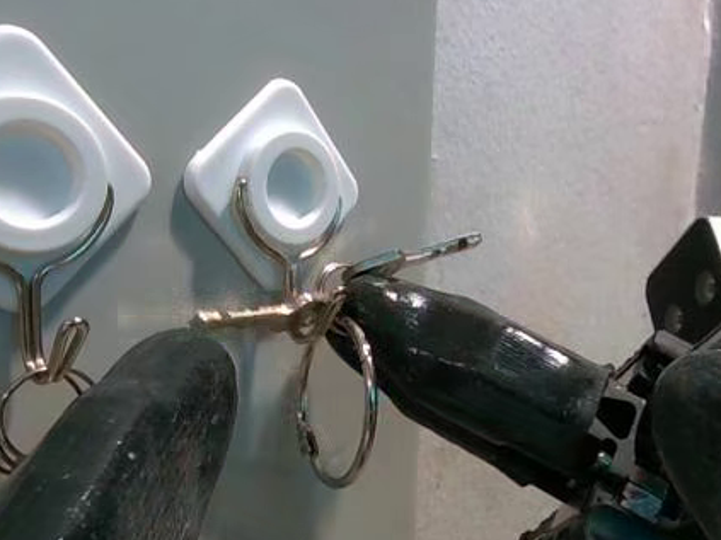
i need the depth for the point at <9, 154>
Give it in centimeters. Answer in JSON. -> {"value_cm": 13.0}
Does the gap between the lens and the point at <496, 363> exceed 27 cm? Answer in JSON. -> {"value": false}
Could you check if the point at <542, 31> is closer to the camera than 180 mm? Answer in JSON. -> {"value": false}
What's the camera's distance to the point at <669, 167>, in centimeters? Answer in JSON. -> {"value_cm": 38.5}
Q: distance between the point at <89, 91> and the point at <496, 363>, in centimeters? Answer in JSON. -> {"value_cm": 10.7}
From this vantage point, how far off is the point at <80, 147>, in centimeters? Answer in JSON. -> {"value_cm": 13.8}
